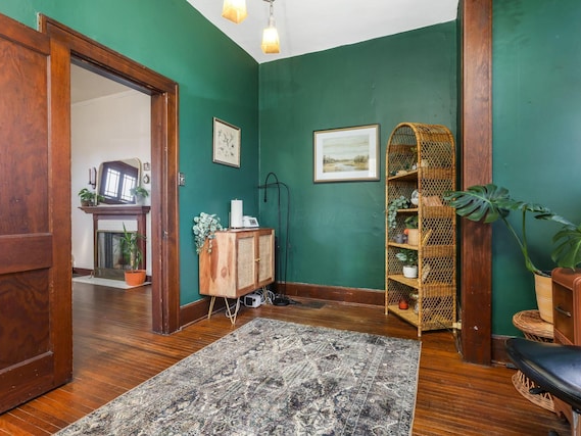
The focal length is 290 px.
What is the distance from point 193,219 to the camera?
9.33 ft

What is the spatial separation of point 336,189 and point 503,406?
2.46m

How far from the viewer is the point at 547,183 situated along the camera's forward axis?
179 cm

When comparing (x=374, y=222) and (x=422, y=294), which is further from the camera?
(x=374, y=222)

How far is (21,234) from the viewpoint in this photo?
5.25 ft

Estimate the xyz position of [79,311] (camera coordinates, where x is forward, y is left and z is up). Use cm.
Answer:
(316, 222, -99)

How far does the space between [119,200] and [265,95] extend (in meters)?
3.03

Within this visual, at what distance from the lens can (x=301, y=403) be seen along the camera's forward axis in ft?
5.04

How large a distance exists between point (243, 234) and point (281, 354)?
1198 mm

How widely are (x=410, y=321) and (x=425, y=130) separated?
1.72 m

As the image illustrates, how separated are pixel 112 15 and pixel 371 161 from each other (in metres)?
2.60

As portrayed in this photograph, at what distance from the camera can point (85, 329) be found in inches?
105

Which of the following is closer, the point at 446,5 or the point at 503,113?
the point at 503,113

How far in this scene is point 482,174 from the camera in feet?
6.29

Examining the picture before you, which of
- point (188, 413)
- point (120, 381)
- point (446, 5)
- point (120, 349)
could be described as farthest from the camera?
point (446, 5)

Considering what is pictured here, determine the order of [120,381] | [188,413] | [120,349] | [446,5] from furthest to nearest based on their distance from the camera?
[446,5] → [120,349] → [120,381] → [188,413]

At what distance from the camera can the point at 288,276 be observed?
374cm

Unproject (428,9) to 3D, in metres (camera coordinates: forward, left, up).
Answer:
(2.78, -1.35, 2.03)

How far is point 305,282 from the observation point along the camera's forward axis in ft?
11.9

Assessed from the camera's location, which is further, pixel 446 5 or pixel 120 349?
pixel 446 5

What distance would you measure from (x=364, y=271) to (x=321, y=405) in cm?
197

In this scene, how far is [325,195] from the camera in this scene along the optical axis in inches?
139

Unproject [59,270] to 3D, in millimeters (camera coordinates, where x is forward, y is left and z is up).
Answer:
(1753, 1340, -303)
